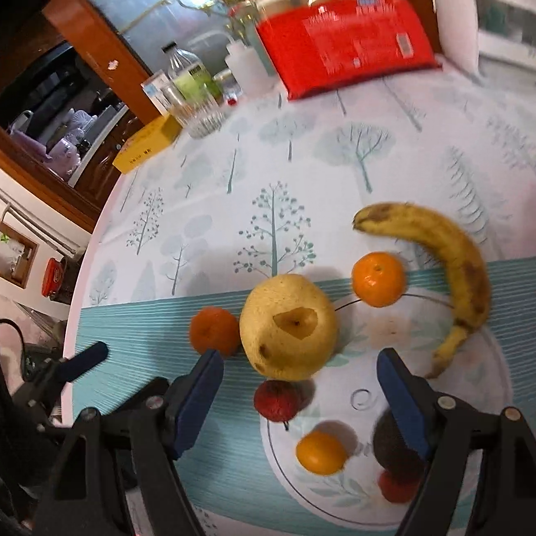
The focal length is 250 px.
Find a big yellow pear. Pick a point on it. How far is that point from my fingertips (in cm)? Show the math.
Where the fingertips would meet: at (301, 353), depth: about 12.9 cm
Big yellow pear: at (289, 326), depth: about 15.8 cm
Ahead = object depth - fingertip depth = 15.8 - 12.9 = 2.9 cm
Right of the fingertips: about -0.8 cm
Down from the fingertips: about -1.0 cm
Total distance = sqrt(ahead^2 + right^2 + down^2) = sqrt(2.9^2 + (-0.8)^2 + (-1.0)^2) = 3.2 cm
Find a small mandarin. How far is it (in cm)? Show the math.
Location: (378, 279)
Edge pixels: (373, 252), (385, 306)
Size in pixels = sqrt((385 - 373)^2 + (306 - 252)^2) = 55 px
Physical size: about 4.0 cm
Distance = focal length * physical size / size in pixels = 250 * 4.0 / 55 = 18.2 cm
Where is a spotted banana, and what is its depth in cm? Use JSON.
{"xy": [468, 275], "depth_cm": 15.0}
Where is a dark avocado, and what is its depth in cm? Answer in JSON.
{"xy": [394, 450], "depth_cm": 11.1}
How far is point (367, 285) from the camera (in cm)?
17.0
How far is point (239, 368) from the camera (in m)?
0.21
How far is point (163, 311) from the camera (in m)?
0.26
